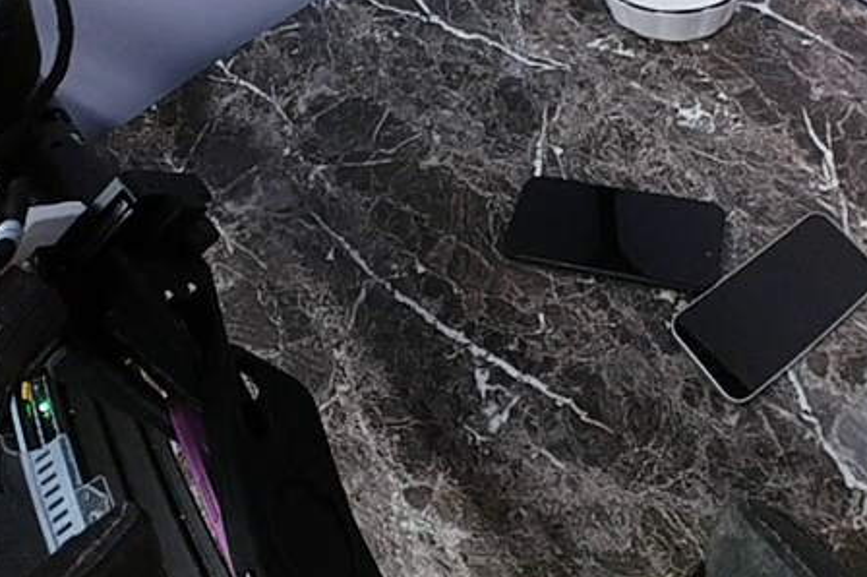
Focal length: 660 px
1. From the camera's perspective, if the gripper moves sideways to knock the phone located at (782,303) aside, is the gripper side farthest from the phone located at (782,303) its right or left?
Left
2. Would it be wrong to say the phone located at (782,303) is in the right half of the picture?
No
